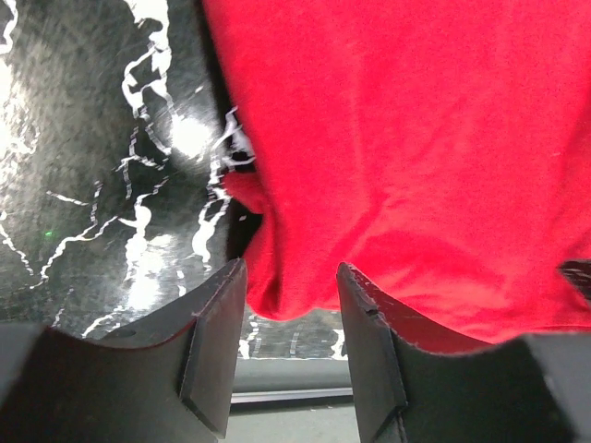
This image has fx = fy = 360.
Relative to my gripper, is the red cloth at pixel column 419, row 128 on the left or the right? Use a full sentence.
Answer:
Horizontally, the red cloth at pixel column 419, row 128 is offset from the gripper to the right.
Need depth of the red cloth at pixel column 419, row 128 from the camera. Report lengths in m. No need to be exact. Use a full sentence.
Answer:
The range from the camera to the red cloth at pixel column 419, row 128 is 0.24 m.
